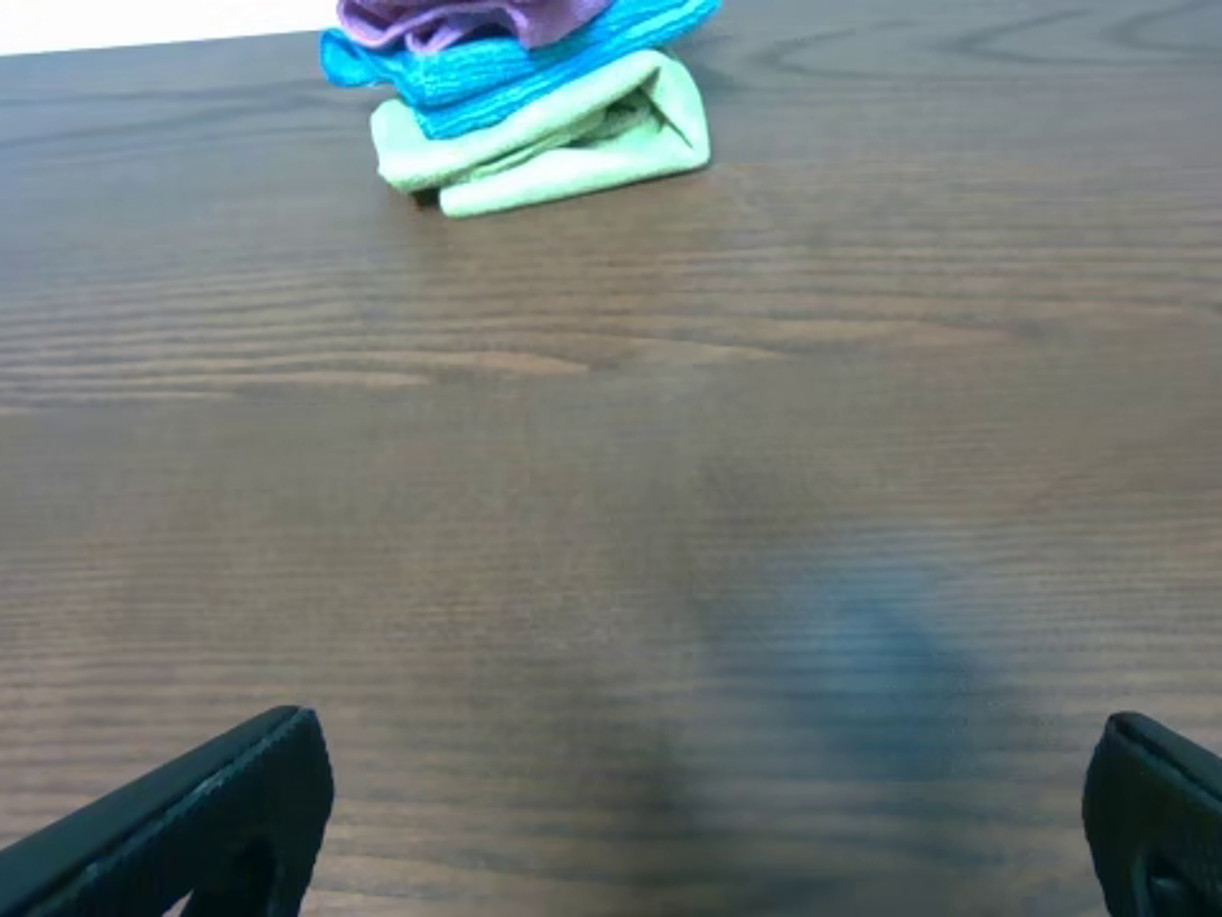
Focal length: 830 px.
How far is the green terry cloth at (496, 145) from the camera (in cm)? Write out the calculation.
Physical size ≈ 15.0 cm
Endpoints: (379, 168), (701, 105)
Size in the image = sqrt((701 - 379)^2 + (168 - 105)^2) = 328 px
Depth = focal length * physical size / size in the image = 830 * 15.0 / 328 = 38.0 cm
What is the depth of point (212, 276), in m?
0.374
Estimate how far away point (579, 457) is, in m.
0.288
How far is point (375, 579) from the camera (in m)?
0.261
